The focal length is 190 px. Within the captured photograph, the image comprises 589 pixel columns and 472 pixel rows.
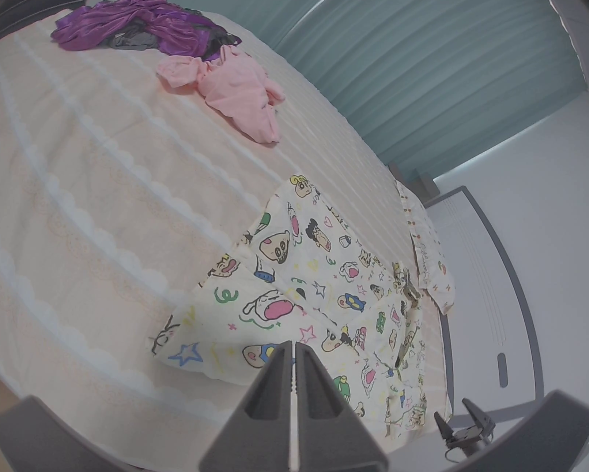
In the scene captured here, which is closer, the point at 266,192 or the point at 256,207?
the point at 256,207

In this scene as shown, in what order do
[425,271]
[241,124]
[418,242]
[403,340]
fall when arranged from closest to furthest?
[241,124] → [403,340] → [425,271] → [418,242]

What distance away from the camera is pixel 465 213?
1.029 m

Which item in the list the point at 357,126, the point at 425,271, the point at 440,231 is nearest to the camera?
the point at 425,271

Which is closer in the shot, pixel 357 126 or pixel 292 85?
pixel 292 85

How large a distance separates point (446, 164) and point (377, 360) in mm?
1869

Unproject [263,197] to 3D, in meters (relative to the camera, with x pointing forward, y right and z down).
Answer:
(0.271, -0.045, -0.056)

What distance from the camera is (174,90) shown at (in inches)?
9.38

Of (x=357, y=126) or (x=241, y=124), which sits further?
(x=357, y=126)

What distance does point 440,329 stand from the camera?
727mm

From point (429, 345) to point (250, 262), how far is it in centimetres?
73.8

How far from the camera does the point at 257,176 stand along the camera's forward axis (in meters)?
0.280

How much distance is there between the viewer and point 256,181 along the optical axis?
0.275 metres

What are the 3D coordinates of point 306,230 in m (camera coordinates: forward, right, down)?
(0.304, 0.020, -0.009)

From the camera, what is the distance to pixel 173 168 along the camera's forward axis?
192 millimetres

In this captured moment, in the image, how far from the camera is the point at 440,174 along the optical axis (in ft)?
4.789

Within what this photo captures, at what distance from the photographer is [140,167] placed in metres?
0.165

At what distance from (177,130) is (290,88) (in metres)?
0.608

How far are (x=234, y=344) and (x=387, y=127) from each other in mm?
1692

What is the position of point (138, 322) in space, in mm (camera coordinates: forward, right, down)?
(113, -122, 66)

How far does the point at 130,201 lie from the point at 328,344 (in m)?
0.271

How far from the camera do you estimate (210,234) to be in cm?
19.2

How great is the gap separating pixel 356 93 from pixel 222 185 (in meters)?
1.464
